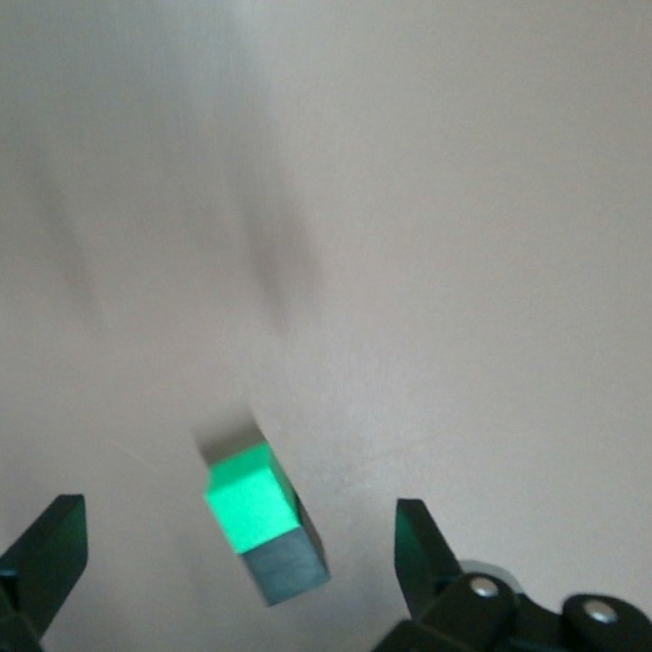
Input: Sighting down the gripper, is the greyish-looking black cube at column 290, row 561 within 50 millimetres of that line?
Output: No
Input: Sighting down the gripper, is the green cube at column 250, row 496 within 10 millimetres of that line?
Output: No
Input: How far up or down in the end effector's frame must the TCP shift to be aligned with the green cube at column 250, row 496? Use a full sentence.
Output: The up/down offset of the green cube at column 250, row 496 from the tool axis, in the gripper's own frame, is 2.6 centimetres down.
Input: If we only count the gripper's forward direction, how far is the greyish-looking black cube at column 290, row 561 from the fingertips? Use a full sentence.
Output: Looking down the gripper's axis, the fingertips are behind the greyish-looking black cube at column 290, row 561 by 10.9 centimetres.
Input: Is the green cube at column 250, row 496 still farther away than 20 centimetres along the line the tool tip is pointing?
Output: No
